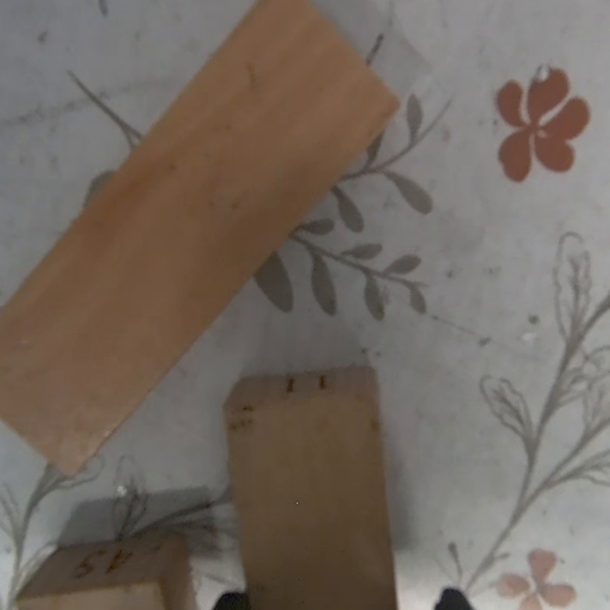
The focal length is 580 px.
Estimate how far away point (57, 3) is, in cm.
9.3
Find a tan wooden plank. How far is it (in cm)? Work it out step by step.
Location: (283, 107)
Edges: (115, 173), (242, 284)
Apparent size = sqrt((242 - 115)**2 + (284 - 173)**2) = 169 px
Actual size ~ 2.4 cm
Depth = focal length * actual size / apparent size = 580 * 2.4 / 169 = 8.2 cm
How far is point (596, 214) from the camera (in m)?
0.098
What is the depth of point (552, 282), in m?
0.100
